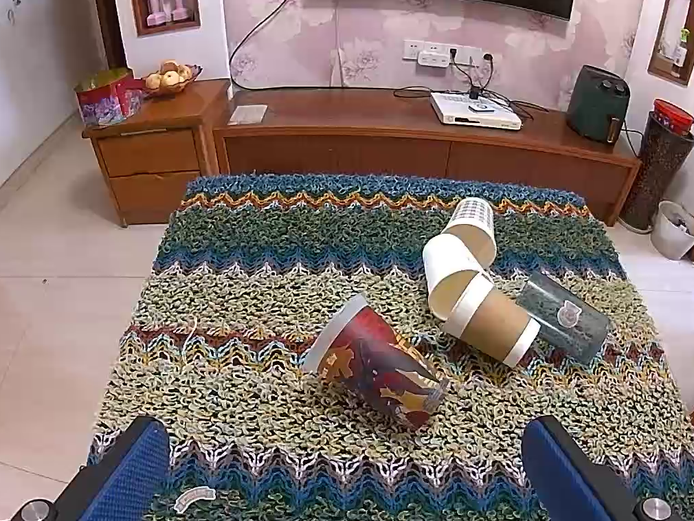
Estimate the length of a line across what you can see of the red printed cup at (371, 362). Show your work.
Physical size ≈ 11.5 cm
Opposite edges: (324, 328), (435, 409)
Size in the image = √((435 - 324)² + (409 - 328)²) = 137 px
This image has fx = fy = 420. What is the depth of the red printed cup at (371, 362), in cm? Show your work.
Depth = focal length · physical size / size in the image = 420 · 11.5 / 137 = 35.3 cm
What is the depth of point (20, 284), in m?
1.372
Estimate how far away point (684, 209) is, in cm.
150.1
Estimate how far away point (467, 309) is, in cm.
39.1
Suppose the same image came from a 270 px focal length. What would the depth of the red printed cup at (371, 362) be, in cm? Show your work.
Depth = focal length · physical size / size in the image = 270 · 11.5 / 137 = 22.7 cm
